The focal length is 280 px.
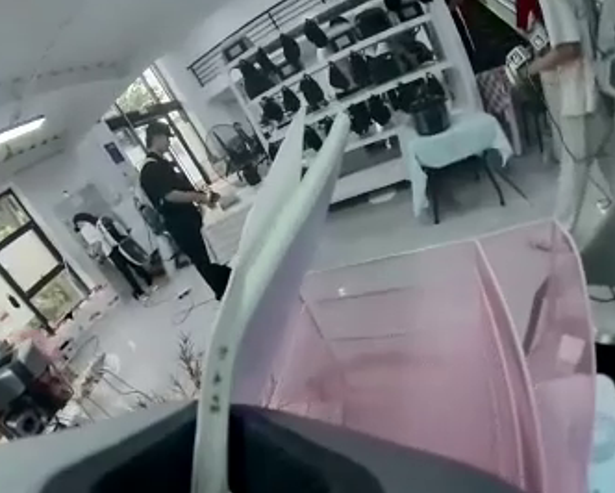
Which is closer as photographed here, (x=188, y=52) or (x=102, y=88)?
(x=102, y=88)

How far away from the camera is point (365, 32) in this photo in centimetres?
220.1

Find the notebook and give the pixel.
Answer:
(245, 334)

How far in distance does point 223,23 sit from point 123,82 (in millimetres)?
1342

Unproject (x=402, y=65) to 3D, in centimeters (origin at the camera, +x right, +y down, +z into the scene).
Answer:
(87.6, -151.9, 226.1)

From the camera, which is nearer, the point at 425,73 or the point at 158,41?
the point at 425,73

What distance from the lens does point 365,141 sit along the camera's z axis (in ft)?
8.806

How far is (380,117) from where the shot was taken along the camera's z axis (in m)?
2.559

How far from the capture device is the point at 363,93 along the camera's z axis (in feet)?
8.021

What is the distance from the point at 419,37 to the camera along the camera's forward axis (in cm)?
220.6

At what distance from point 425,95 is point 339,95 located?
2.448 feet

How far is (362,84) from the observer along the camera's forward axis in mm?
2452

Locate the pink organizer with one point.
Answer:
(445, 354)

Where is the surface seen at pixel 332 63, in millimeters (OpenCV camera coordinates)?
(296, -1632, 2383)

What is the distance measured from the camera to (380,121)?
2.585 metres

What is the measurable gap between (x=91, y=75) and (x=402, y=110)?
3.109m

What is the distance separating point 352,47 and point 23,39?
2.587 meters

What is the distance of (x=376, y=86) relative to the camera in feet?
7.881

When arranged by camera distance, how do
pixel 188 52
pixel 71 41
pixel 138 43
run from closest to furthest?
1. pixel 71 41
2. pixel 138 43
3. pixel 188 52
